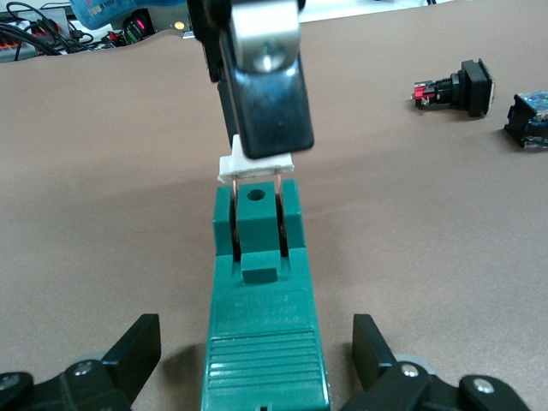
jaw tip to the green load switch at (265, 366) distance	2.0 in
